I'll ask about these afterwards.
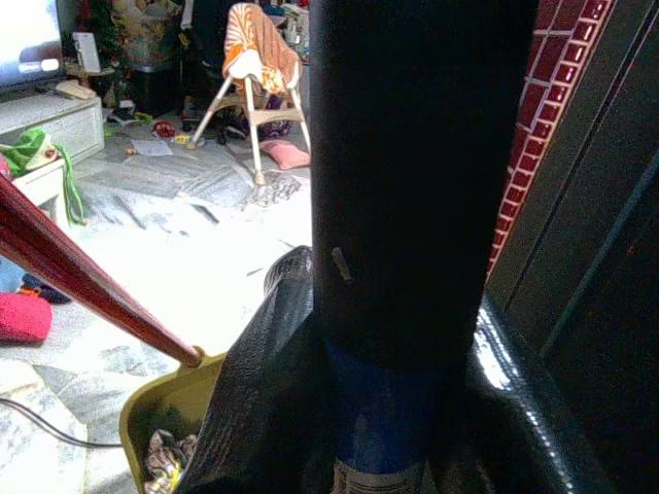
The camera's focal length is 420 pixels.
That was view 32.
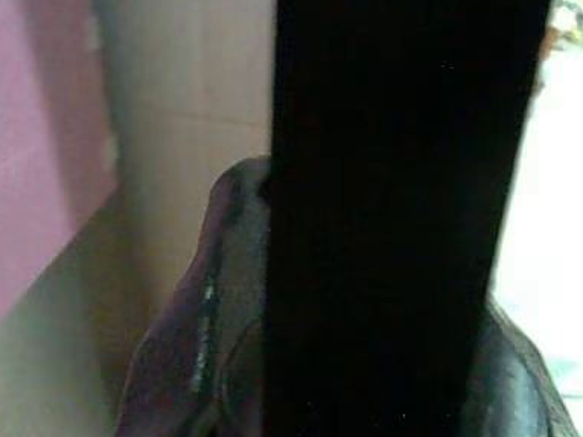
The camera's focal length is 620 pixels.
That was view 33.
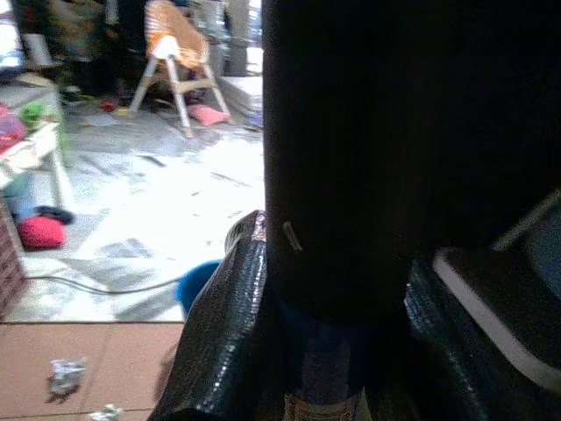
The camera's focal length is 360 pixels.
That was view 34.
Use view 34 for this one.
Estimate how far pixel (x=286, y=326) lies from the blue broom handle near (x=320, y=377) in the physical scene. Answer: About 1.4 centimeters.
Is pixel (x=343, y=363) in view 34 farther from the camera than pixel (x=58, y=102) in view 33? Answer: No.
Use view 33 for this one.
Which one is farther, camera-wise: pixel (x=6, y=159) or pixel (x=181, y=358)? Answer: Pixel (x=6, y=159).
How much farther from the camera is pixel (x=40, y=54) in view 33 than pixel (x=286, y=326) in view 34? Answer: 49.4 centimeters.
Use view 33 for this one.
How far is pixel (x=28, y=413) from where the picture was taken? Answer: About 64.1 centimeters.
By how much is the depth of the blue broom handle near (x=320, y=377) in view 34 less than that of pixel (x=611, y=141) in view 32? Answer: 36.0 centimeters.
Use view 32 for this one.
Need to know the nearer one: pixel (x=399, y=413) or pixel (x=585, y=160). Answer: Pixel (x=399, y=413).
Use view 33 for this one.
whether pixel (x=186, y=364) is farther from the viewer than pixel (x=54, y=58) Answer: No.
